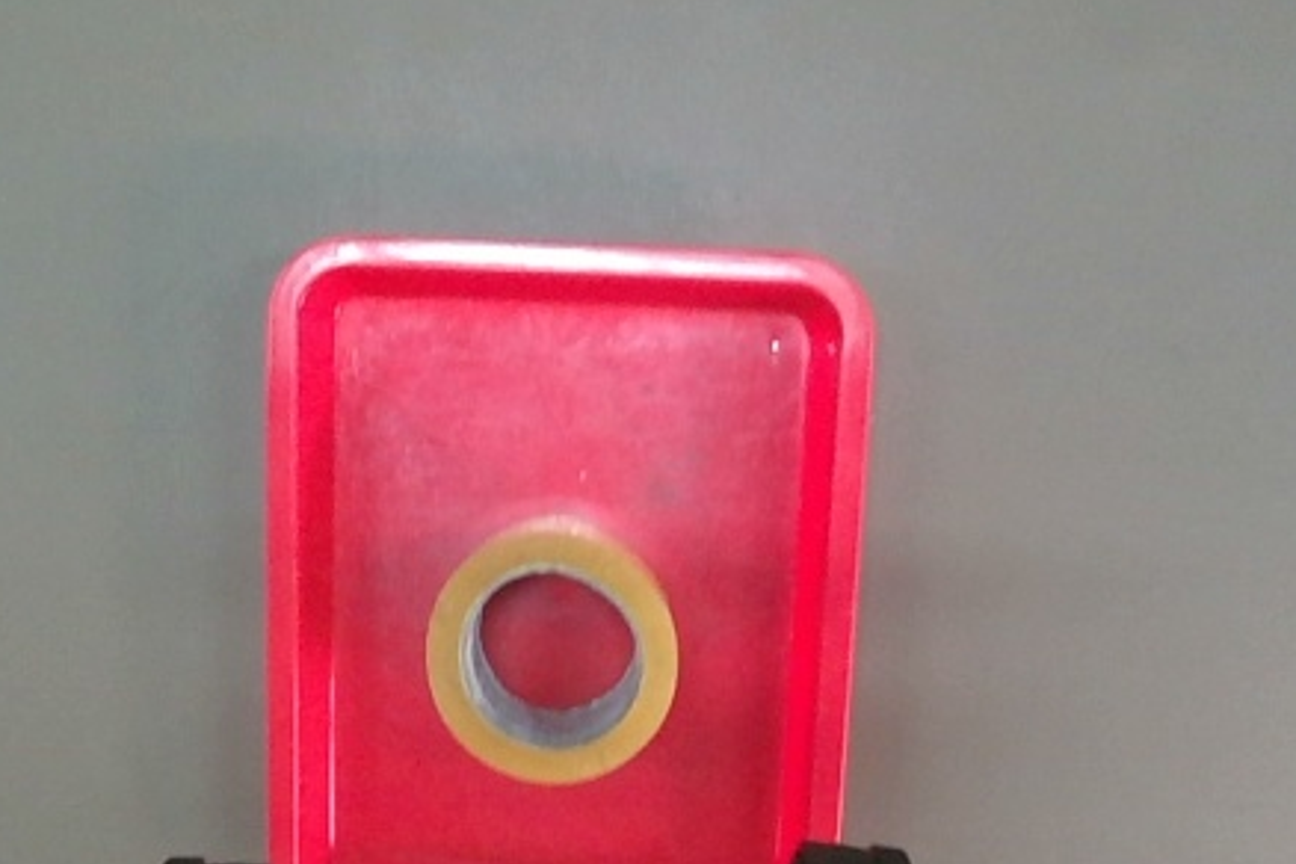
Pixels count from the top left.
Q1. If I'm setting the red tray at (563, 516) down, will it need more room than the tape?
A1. yes

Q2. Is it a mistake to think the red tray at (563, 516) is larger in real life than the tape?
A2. no

